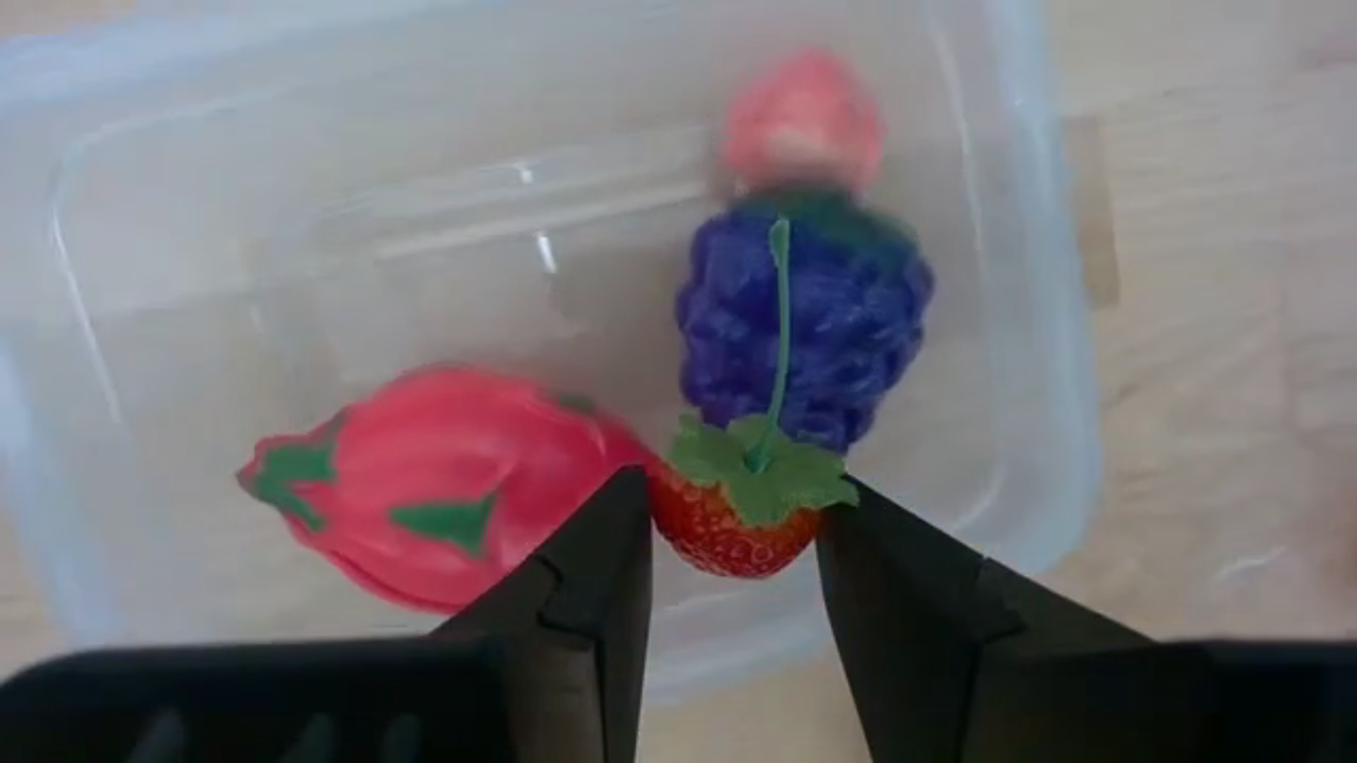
Q: How wide do my fingers need to spread to hold the small pink fruit near (802, 123)? Use meters.
A: ~0.032 m.
Q: Work out which of the red-pink dragon fruit near (435, 484) and the red strawberry is closer to the camera.
A: The red strawberry.
Q: How far is it from the red strawberry near (732, 526) over to the small pink fruit near (802, 123)? Use meters.
A: ~0.083 m.
